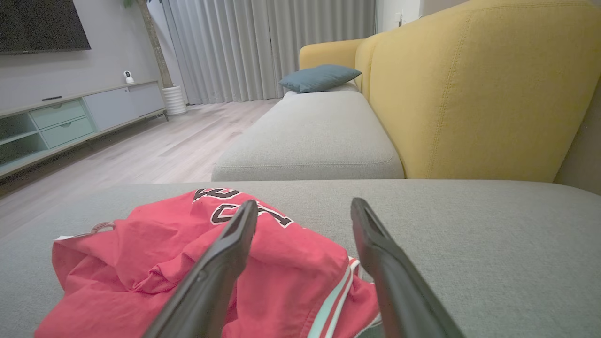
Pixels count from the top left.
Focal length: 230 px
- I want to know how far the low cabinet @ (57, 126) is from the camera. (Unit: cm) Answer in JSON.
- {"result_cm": 173.5}
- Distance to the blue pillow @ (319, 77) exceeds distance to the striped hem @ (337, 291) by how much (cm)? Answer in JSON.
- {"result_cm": 142.7}
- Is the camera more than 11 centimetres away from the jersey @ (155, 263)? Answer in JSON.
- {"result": true}
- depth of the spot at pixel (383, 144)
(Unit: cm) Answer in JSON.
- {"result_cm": 68.4}
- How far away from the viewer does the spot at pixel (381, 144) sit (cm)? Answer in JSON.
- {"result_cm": 67.5}
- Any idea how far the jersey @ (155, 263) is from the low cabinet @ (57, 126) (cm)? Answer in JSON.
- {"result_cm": 240.6}
